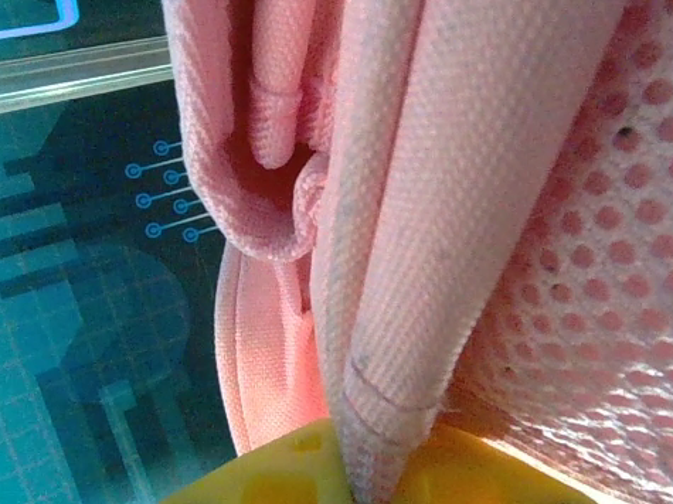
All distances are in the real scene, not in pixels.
Report the point-to-point distance between the spot at pixel x=499, y=463 and the spot at pixel x=546, y=429. Reply in plain English.
Just about 0.8 cm.
distance camera the spot at pixel x=403, y=373
Reply in plain English.
Roughly 6.2 cm.
Tell me the distance from the viewpoint to the spot at pixel x=403, y=361. Reply in plain English.
Looks like 6.2 cm.
The spot at pixel x=499, y=463 vs the spot at pixel x=87, y=489, which is nearer the lens? Reply in plain English.
The spot at pixel x=499, y=463.
Is the spot at pixel x=27, y=26 further back in the scene than the spot at pixel x=580, y=331?
yes
Can you tell how far the spot at pixel x=546, y=429 is from the camera? Reply in plain English.
Maybe 7.2 cm.
